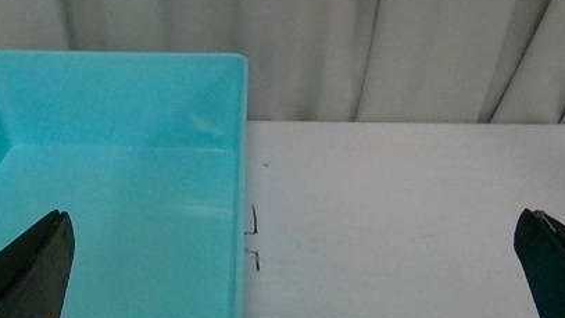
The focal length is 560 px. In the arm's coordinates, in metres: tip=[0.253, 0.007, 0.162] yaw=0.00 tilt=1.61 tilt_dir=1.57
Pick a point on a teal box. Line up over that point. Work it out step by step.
Teal box: at (240, 174)
Going straight down, the gripper lands: below the image
Offset right in the image ≈ 0.000 m
Offset up in the image ≈ 0.237 m
Image right, in the arm's axes = (cos(yaw), sin(yaw)) = (cos(0.00), sin(0.00)) = (1.000, 0.000)
Image up, in the arm's axes = (-sin(yaw), cos(yaw)) = (0.000, 1.000)
Move = offset right · image right + offset up · image up = 0.000 · (1.000, 0.000) + 0.237 · (0.000, 1.000) = (0.000, 0.237) m
New position = tip + move = (0.253, 0.007) + (0.000, 0.237) = (0.253, 0.244) m
Length of the move = √(0.000² + 0.237²) = 0.237 m
Lined up before moving (within 0.02 m)? 0.237 ≥ 0.02, so no
